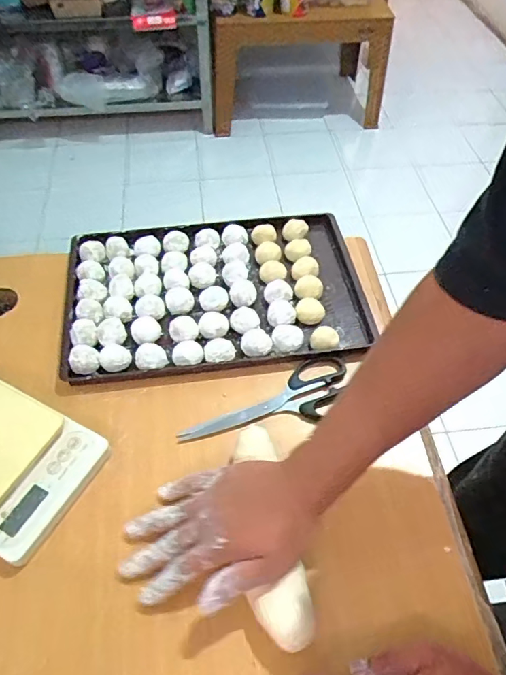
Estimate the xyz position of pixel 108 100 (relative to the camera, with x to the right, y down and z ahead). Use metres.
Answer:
(-0.615, -1.008, 2.123)

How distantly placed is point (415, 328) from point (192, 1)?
233.7 cm

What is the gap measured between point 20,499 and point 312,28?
2.172 metres

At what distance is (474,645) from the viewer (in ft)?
1.378

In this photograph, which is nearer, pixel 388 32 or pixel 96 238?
pixel 96 238

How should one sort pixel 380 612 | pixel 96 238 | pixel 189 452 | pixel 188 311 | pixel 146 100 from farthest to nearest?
pixel 146 100, pixel 96 238, pixel 188 311, pixel 189 452, pixel 380 612

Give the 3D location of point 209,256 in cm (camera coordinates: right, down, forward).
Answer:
(-6.1, -11.2, 68.9)

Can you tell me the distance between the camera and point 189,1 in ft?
7.052

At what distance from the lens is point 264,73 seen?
2211 millimetres

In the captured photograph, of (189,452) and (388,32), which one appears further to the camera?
(388,32)

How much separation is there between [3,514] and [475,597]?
0.434 metres

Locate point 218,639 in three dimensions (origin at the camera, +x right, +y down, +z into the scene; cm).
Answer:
(-2.9, 25.7, 42.4)

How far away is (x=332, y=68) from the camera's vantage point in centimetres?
238.3

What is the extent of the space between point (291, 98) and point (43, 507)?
2260 mm

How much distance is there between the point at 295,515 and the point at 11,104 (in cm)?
228.7

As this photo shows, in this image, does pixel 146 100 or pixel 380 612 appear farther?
pixel 146 100

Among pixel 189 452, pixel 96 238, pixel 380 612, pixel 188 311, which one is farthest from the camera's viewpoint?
pixel 96 238

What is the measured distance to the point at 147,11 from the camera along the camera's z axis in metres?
1.832

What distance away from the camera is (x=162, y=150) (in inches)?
87.04

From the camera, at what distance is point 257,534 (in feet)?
1.353

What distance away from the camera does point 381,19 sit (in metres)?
2.193

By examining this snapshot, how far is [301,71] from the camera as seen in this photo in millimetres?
2301

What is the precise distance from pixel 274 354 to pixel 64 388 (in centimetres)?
24.3
